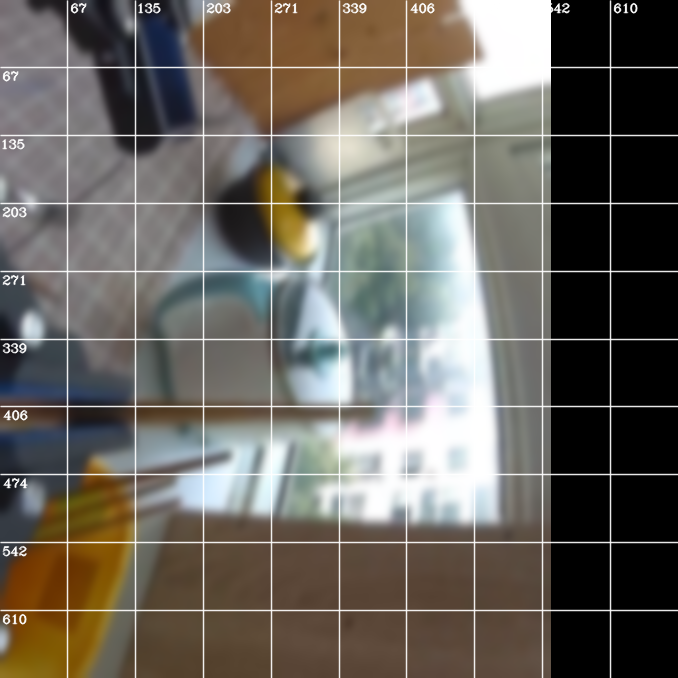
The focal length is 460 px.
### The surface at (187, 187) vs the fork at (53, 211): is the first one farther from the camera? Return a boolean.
true

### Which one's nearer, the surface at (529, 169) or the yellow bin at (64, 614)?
The yellow bin at (64, 614) is closer.

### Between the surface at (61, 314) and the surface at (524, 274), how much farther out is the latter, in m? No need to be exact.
It's 0.12 m deeper.

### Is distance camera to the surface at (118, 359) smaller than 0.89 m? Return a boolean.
true

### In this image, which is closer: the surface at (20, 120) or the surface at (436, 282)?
Should be the surface at (20, 120).

